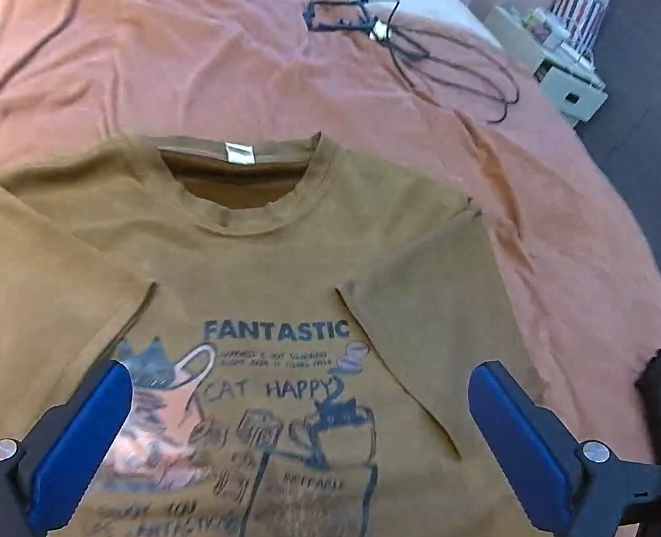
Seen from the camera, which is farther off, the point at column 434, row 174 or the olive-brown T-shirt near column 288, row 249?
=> point at column 434, row 174
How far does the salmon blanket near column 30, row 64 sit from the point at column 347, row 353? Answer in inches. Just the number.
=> 18
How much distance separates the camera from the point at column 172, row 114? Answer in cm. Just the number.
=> 35
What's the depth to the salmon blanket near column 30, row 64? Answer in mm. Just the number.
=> 331
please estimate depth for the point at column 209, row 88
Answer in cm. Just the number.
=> 38
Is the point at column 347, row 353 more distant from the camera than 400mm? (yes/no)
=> no
